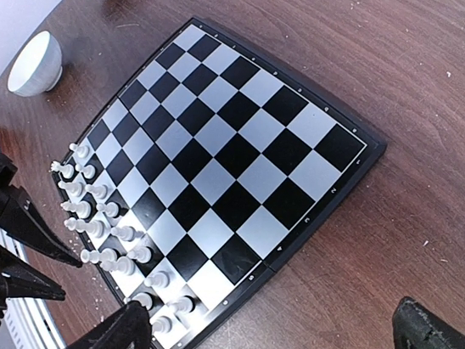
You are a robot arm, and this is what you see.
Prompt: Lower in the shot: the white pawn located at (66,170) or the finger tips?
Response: In the shot, the finger tips appear lower than the white pawn located at (66,170).

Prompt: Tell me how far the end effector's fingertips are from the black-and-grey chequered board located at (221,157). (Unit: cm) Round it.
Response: It measures 18 cm.

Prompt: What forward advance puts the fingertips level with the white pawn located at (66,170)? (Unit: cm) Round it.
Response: Looks like 21 cm.

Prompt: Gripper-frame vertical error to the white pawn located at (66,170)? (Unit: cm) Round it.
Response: Move the gripper 4 cm down.

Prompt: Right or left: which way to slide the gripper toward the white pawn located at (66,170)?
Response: Looks like left.

